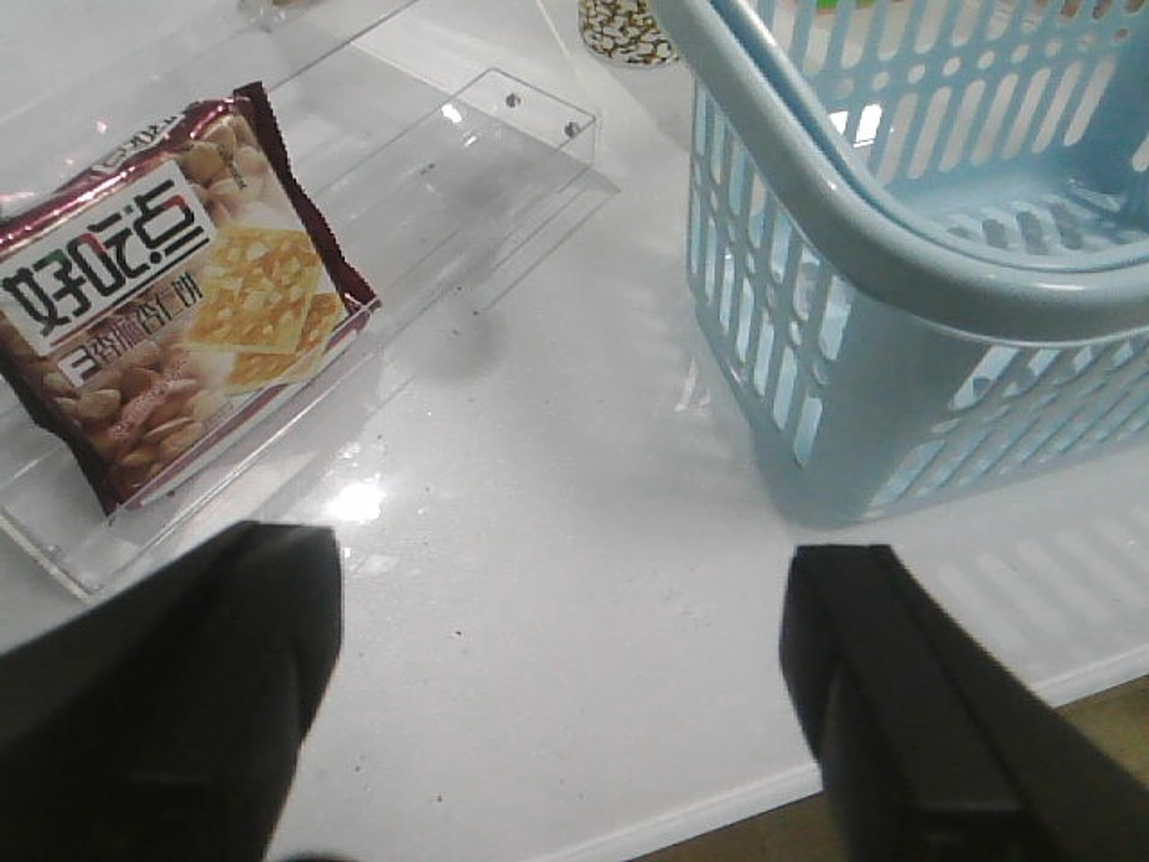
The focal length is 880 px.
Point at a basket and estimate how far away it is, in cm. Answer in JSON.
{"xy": [920, 241], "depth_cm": 22.0}
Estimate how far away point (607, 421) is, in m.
0.409
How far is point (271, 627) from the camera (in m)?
0.092
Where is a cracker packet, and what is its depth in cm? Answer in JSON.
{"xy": [176, 286], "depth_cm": 34.1}
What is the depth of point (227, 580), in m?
0.095
